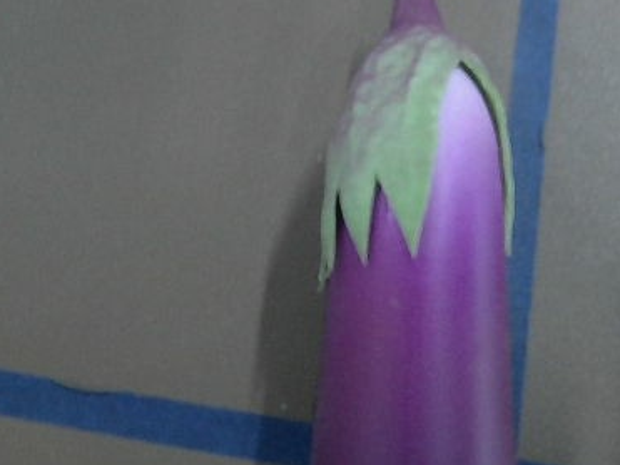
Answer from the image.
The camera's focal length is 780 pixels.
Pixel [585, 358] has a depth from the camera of seven inches.
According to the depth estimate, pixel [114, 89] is eight inches from the camera.
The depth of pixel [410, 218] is six inches.
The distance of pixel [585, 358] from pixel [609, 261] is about one inch.
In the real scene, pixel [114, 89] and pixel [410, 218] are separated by four inches, point to point.
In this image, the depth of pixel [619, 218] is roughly seven inches.
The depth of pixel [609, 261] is seven inches.
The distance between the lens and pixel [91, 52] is eight inches.
